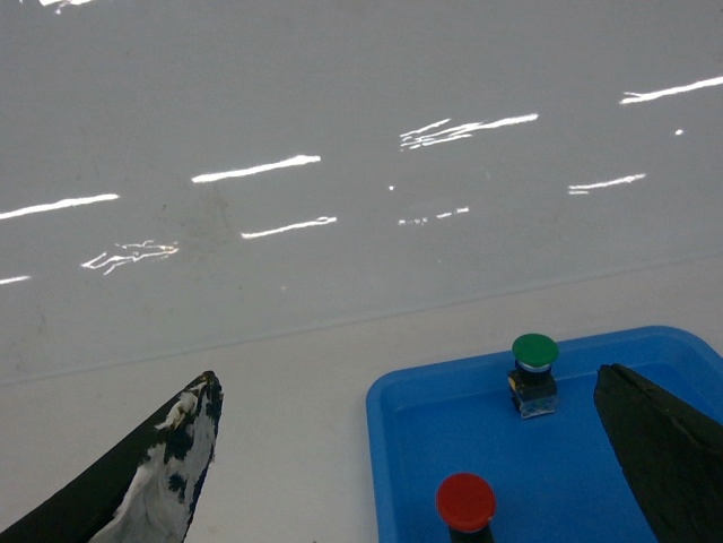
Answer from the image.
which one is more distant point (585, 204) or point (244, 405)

Point (585, 204).

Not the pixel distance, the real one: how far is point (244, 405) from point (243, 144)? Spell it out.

Twelve inches.

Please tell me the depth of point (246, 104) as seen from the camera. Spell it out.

Twenty-one inches.

